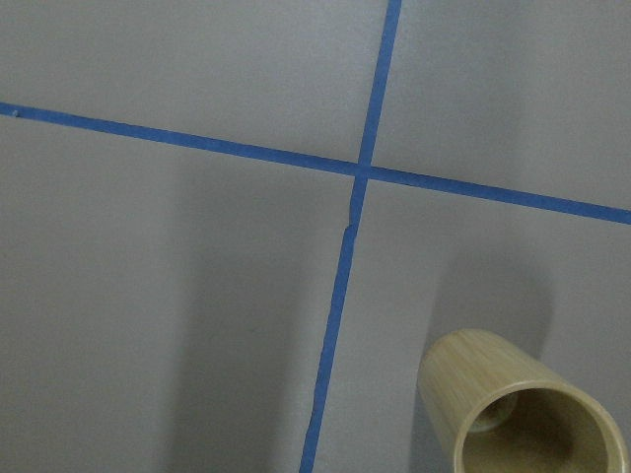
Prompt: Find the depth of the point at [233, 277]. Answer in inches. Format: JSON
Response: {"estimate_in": 14}

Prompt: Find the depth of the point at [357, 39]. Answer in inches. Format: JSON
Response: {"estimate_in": 14}

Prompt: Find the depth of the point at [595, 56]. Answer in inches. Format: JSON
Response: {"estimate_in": 13}

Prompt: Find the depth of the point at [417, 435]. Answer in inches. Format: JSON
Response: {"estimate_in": 14}

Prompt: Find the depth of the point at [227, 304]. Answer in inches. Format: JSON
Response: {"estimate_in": 14}

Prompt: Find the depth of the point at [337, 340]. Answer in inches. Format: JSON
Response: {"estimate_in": 14}

